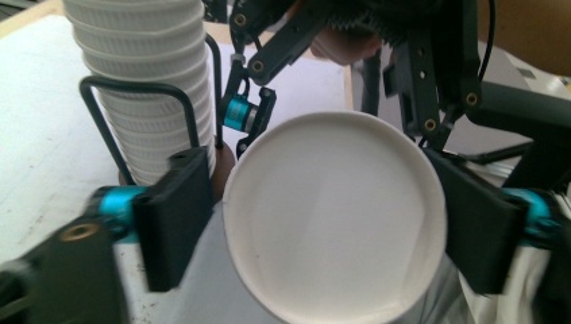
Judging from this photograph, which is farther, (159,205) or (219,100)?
(219,100)

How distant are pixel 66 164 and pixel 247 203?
28.6 cm

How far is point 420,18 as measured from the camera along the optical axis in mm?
127

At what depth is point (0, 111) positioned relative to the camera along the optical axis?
1.061 ft

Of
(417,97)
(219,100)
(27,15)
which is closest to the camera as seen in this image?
(417,97)

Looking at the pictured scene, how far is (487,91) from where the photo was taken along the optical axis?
0.37 meters

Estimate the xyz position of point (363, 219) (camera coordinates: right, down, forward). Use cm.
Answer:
(2.2, 1.6, 8.2)

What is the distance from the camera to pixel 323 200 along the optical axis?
0.272ft

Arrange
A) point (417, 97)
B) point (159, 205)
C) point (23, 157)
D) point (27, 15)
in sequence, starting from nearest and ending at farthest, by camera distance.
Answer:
point (159, 205) < point (417, 97) < point (23, 157) < point (27, 15)

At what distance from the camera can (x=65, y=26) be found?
470mm

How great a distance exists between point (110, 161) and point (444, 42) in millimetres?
302

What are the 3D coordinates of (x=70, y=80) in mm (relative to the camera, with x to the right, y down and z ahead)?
(-278, -106, 376)

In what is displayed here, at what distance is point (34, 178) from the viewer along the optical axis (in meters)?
0.27

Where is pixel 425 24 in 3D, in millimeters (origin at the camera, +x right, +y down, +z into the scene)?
(60, -59, 124)

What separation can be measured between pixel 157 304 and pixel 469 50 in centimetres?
24.3

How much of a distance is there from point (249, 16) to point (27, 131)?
0.31 meters

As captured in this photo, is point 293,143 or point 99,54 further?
point 99,54

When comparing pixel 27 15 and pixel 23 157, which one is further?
pixel 27 15

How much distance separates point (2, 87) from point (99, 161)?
0.616ft

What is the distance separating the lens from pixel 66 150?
0.975 feet

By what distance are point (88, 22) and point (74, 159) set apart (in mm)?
187

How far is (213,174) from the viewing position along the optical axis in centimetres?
28.2

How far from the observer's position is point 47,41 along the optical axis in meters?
0.43
